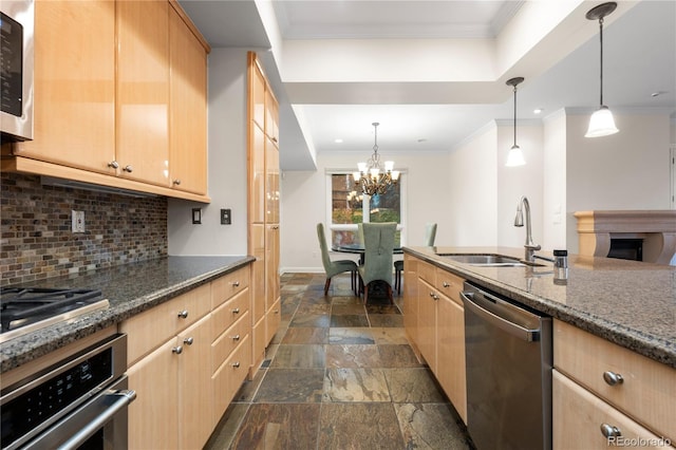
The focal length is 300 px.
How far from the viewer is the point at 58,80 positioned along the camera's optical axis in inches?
37.7

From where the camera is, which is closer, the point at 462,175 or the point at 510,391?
the point at 510,391

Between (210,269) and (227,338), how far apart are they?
40cm

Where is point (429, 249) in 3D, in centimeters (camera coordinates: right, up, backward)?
(79, -22, -258)

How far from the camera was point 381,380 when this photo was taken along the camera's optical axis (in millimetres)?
2074

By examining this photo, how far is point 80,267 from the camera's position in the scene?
1382 millimetres

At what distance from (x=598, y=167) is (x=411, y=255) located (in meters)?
3.68

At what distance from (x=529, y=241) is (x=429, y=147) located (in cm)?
485

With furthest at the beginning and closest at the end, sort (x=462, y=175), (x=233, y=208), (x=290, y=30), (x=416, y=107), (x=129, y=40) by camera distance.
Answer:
1. (x=462, y=175)
2. (x=416, y=107)
3. (x=290, y=30)
4. (x=233, y=208)
5. (x=129, y=40)

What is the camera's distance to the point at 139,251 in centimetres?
181

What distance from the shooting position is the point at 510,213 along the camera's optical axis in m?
4.68

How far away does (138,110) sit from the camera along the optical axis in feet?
4.48

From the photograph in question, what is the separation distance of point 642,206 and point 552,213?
1.16m

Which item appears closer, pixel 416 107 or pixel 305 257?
pixel 416 107

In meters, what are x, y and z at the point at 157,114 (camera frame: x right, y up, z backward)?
(-0.91, 0.56, -1.50)

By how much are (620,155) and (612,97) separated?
35.4 inches

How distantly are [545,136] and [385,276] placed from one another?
3389 mm

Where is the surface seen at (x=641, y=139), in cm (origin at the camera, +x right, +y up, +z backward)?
(436, 122, -426)

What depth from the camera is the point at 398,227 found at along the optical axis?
646cm

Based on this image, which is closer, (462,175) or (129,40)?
(129,40)

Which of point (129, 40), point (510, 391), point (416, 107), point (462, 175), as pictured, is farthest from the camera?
point (462, 175)

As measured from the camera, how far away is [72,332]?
65cm

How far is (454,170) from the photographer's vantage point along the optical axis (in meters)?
6.20
